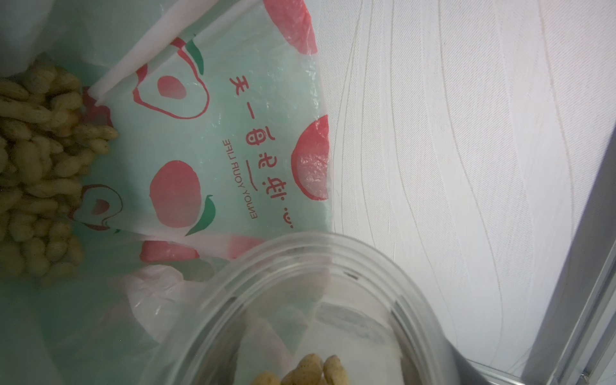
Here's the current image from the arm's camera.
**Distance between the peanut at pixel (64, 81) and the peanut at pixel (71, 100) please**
My estimate is 12 mm.

